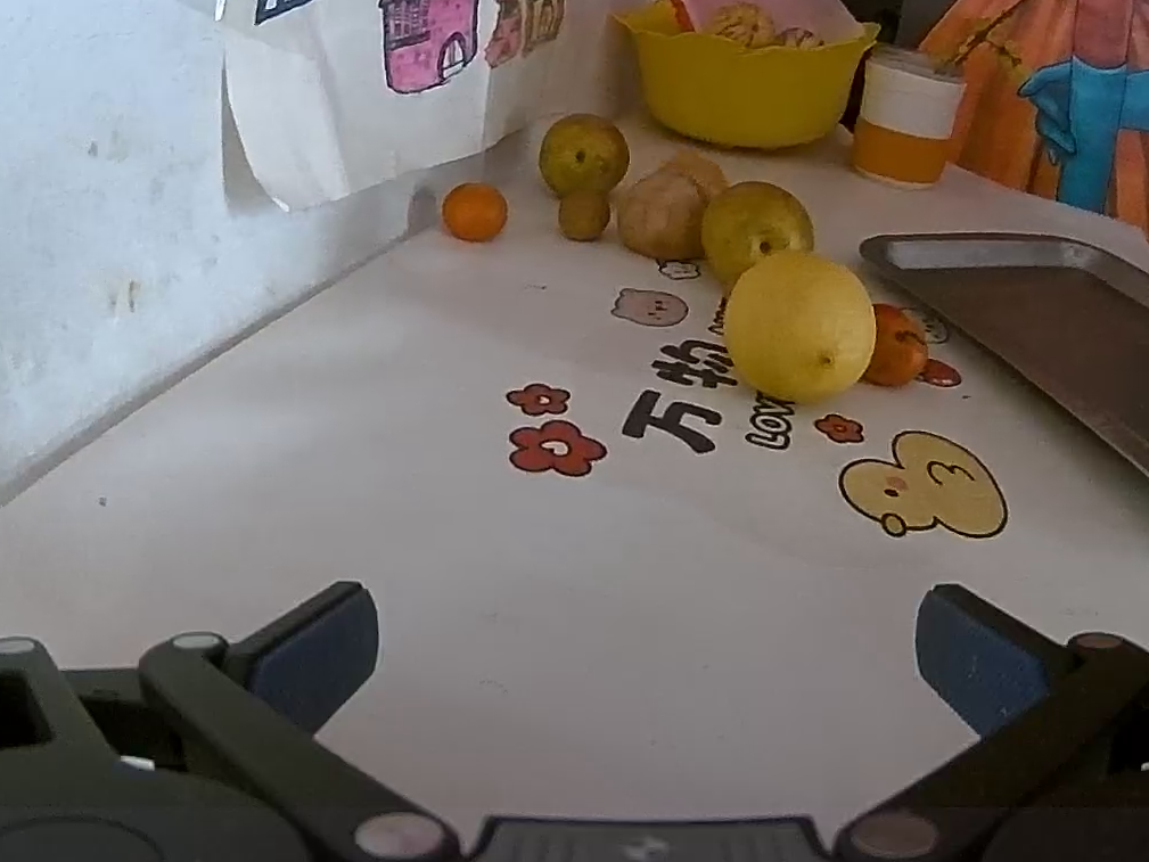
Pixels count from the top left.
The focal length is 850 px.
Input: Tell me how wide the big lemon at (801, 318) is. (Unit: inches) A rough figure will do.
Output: Approximately 2 in.
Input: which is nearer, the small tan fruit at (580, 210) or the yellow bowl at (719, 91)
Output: The small tan fruit.
